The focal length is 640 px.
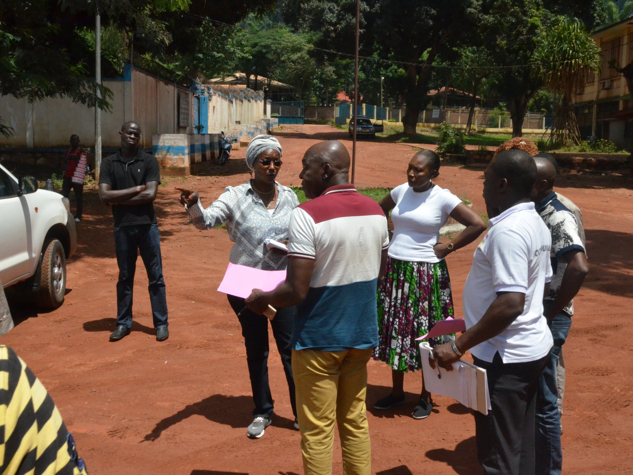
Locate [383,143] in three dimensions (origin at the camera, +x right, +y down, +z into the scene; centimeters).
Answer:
(345, -480, 3260)

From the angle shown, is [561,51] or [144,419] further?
[561,51]

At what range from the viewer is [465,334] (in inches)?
102

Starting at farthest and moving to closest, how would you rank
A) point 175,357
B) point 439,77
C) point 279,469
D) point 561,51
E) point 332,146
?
point 439,77 → point 561,51 → point 175,357 → point 279,469 → point 332,146

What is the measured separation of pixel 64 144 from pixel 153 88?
3.40 meters

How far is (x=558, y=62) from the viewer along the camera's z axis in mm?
23799

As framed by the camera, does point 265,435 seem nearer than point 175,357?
Yes

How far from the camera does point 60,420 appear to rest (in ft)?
4.69

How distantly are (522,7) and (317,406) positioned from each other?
32.7 m

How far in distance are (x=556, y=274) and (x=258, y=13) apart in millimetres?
16981

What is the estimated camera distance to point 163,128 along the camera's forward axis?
20.6 metres

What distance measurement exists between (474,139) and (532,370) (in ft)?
125

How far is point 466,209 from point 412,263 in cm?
54

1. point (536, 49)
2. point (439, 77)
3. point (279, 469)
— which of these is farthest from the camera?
point (439, 77)

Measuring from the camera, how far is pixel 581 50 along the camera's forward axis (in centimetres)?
2379

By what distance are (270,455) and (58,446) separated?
258 centimetres

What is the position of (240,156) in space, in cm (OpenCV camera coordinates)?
(-303, -321, 2529)

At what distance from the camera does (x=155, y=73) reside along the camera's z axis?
1969cm

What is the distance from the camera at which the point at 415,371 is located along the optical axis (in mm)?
5159

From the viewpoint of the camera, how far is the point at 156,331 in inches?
237

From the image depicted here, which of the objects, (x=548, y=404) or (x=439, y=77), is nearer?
(x=548, y=404)

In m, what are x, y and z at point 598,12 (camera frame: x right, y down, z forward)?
(19.70, -15.71, 44.34)

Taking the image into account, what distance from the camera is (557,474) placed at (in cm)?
328
